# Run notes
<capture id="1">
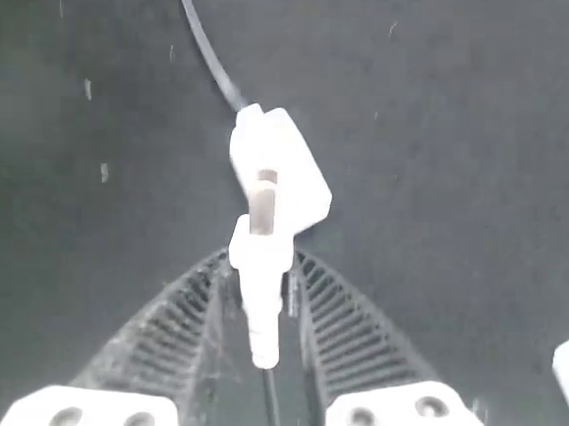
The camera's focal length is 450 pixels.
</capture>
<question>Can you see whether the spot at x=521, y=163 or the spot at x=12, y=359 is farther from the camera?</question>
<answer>the spot at x=521, y=163</answer>
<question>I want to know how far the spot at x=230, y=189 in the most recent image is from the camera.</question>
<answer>approx. 8.2 inches</answer>
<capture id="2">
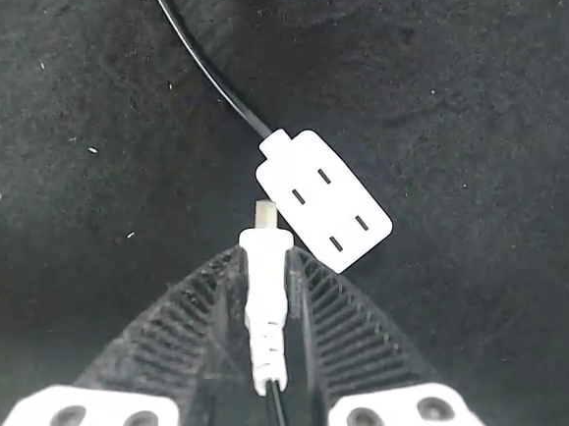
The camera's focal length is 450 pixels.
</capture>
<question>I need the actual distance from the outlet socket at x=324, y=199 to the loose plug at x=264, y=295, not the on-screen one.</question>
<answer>approx. 2.0 inches</answer>
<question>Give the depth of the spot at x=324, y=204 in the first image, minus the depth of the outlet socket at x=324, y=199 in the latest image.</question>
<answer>1.9 inches</answer>
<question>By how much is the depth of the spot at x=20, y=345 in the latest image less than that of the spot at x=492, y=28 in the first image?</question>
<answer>2.0 inches</answer>
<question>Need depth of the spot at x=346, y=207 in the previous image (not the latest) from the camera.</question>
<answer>approx. 8.6 inches</answer>
